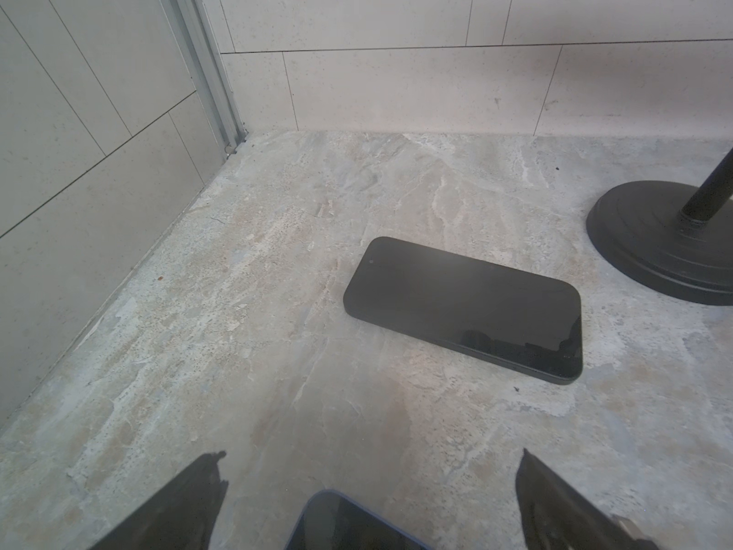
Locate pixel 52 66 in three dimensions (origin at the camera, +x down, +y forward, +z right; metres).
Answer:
(-0.141, 0.229, -0.225)

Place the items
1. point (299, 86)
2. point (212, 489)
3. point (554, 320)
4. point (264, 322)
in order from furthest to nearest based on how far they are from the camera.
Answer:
point (299, 86) > point (264, 322) > point (554, 320) > point (212, 489)

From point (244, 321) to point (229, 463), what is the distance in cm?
8.1

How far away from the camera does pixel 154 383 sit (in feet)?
0.60

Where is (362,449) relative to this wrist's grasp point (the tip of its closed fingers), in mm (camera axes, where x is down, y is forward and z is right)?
(28, 58, -4)

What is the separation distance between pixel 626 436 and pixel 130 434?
256 mm

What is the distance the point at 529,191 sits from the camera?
27.5 cm

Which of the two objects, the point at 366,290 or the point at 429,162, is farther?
the point at 429,162

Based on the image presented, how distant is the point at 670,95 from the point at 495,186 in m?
0.23

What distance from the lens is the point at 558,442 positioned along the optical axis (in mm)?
145

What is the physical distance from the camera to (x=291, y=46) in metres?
0.37

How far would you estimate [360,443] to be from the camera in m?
0.15

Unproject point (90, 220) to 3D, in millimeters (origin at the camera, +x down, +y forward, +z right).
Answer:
(-42, 257, -227)

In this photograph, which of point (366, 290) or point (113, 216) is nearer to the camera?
point (366, 290)

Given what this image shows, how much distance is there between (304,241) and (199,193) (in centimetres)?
18.6

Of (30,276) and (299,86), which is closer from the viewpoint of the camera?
(30,276)

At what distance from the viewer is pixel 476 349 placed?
0.18 m

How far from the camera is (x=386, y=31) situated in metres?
0.34

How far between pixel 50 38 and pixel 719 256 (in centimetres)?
47.6

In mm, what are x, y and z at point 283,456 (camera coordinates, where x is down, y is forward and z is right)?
(85, 152, -41)

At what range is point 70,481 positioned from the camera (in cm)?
15.4

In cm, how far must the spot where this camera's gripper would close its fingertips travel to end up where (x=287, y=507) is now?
7.5

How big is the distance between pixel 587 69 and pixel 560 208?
0.589 feet

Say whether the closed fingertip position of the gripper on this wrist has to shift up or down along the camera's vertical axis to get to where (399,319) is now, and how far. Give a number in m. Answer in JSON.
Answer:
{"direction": "up", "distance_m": 0.027}

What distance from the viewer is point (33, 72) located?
0.718 ft

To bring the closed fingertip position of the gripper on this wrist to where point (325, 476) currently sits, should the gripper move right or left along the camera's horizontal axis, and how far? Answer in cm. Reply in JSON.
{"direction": "left", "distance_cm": 2.1}

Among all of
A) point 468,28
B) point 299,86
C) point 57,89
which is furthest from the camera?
point 299,86
